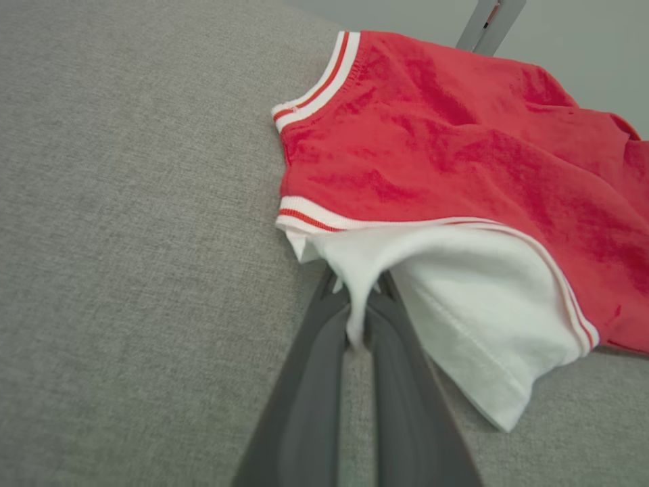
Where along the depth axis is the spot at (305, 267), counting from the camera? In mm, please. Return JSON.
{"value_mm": 146}
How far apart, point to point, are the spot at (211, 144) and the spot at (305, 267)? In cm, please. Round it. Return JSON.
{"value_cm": 8}
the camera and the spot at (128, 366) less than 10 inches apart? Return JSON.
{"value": true}
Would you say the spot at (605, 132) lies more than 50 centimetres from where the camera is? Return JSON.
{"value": false}
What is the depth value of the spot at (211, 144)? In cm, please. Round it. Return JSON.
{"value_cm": 17}
